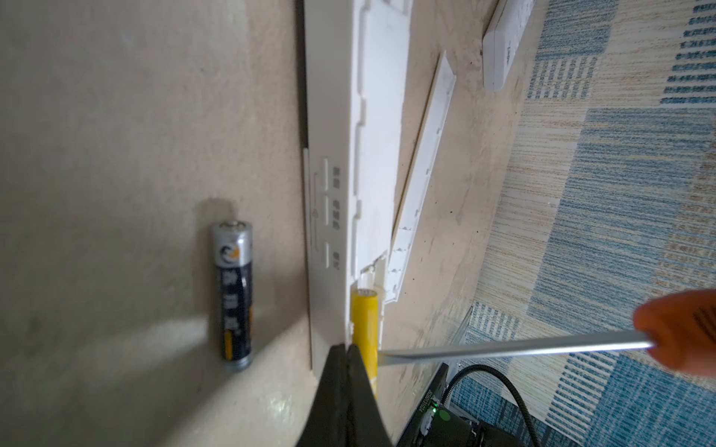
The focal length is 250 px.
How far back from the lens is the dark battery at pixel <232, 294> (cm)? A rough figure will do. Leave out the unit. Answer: 7
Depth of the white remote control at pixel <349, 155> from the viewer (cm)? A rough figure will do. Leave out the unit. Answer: 7
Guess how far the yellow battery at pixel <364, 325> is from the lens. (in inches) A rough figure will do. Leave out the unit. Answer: 4
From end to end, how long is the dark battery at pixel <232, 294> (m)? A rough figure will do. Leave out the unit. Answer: 0.04
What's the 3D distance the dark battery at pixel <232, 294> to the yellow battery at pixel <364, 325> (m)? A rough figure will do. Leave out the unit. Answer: 0.05
